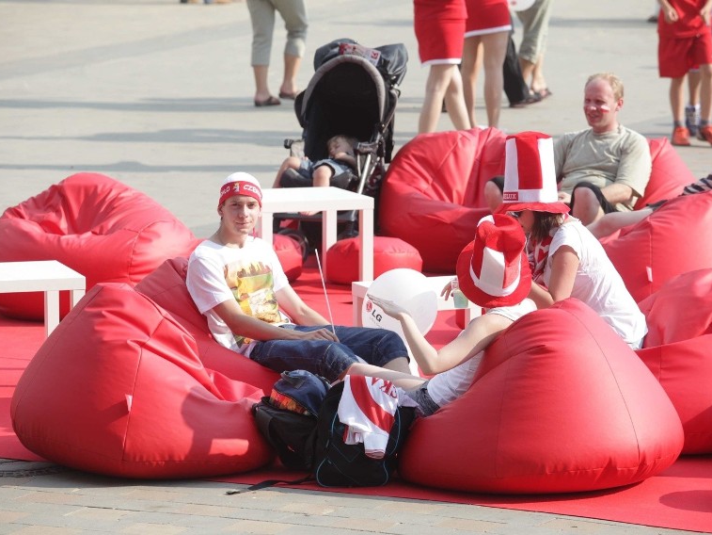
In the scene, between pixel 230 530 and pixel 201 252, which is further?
pixel 201 252

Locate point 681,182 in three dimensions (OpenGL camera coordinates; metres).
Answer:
(1.92, 0.50, -15.93)

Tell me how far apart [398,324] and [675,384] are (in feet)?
7.30

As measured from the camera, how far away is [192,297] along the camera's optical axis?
433 inches

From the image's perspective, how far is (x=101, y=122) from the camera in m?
25.1

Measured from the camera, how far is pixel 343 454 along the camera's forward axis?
8.95m

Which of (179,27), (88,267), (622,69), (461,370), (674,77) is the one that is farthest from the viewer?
(179,27)

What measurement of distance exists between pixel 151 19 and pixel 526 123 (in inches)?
540

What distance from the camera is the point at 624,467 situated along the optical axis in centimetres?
869

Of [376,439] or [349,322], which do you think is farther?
[349,322]

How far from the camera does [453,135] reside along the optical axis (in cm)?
1736

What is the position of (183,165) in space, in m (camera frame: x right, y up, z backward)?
(-1.38, 0.82, -21.63)

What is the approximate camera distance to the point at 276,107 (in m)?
27.0

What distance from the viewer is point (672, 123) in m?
24.9

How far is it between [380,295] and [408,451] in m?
2.94

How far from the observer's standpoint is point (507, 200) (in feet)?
34.7

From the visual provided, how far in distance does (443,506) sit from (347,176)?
8.39m

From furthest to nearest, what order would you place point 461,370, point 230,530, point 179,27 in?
point 179,27 > point 461,370 > point 230,530

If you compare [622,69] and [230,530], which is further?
[622,69]

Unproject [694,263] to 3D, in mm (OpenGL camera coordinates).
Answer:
(1563, 20, -12465)

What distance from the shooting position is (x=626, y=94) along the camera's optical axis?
27.8 metres

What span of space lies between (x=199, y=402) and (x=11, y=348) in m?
3.76

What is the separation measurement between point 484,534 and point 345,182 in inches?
354
